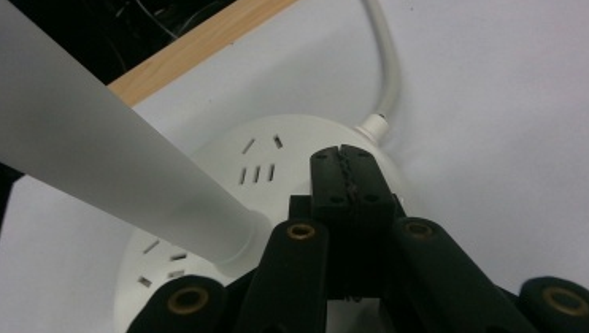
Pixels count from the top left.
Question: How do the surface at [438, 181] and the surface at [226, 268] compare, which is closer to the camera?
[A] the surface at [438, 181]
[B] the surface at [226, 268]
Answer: B

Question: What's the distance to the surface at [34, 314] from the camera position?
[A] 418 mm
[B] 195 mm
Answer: B

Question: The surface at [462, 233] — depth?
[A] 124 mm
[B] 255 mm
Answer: A

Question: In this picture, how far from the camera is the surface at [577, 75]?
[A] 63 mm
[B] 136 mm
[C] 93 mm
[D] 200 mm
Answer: B

